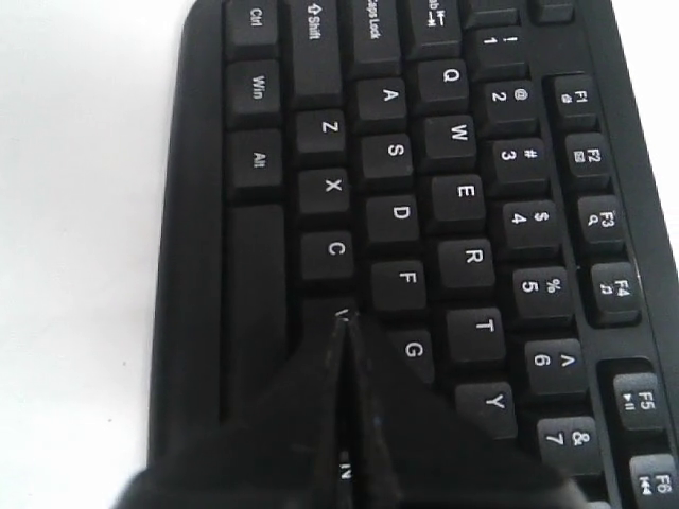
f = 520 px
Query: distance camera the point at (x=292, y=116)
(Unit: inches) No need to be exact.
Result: Approximately 6 in
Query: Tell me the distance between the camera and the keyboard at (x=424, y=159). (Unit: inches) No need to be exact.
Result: Approximately 6 in
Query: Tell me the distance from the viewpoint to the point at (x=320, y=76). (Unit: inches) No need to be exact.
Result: Approximately 6 in
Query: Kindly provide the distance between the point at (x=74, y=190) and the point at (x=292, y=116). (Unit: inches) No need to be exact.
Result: Approximately 3 in
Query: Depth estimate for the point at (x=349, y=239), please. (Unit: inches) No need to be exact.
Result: Approximately 6 in
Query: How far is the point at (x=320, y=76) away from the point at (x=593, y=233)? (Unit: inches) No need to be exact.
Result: Approximately 4 in
